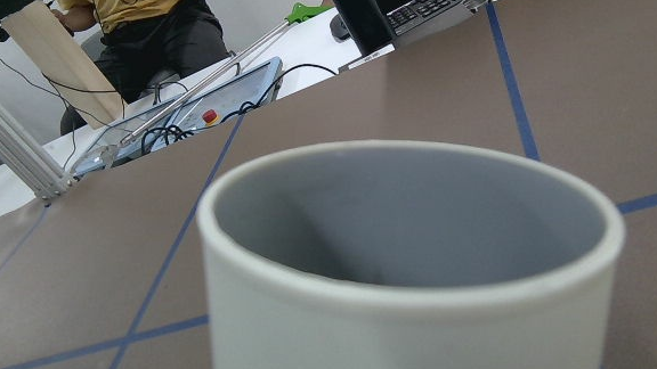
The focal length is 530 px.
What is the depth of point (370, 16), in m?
0.875
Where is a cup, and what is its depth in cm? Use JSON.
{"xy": [387, 275], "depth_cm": 14.6}
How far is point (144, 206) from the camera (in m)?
0.735
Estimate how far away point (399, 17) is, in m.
1.068
